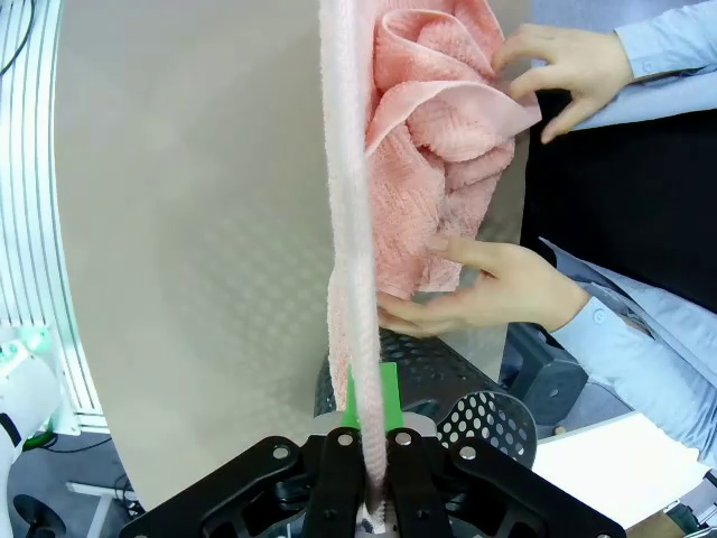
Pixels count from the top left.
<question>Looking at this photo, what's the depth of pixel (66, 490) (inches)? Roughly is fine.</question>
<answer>60 inches</answer>
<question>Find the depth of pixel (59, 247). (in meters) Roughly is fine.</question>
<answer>0.54 meters</answer>
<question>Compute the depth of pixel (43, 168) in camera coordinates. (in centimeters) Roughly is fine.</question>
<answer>49 centimeters</answer>
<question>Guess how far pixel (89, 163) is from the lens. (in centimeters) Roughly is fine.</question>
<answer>39 centimeters</answer>
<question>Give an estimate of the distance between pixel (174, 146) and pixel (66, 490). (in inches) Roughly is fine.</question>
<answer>86 inches</answer>
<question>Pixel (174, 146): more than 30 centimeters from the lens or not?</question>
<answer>Yes</answer>
